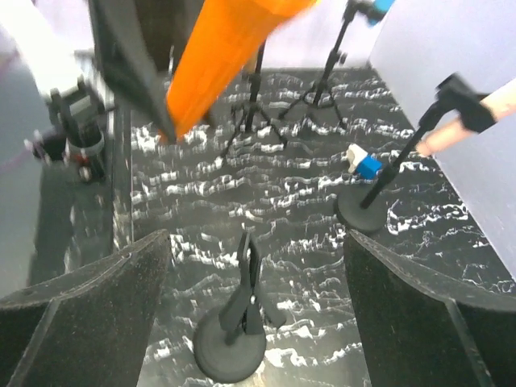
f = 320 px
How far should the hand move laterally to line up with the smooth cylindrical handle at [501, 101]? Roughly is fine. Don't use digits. thirty centimetres to the right
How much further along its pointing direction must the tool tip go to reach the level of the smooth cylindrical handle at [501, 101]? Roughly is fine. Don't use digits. twenty-five centimetres
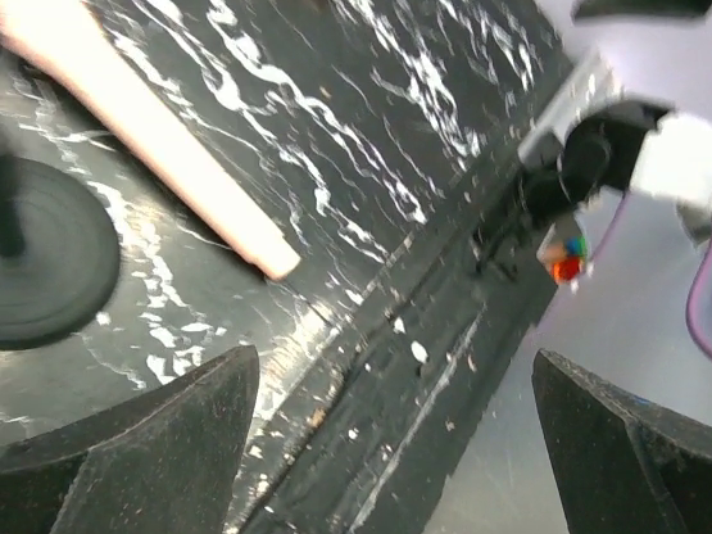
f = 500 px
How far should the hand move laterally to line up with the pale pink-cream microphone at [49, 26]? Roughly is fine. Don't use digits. twenty centimetres to the left
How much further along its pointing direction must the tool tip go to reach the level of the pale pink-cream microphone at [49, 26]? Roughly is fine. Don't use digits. twenty-two centimetres
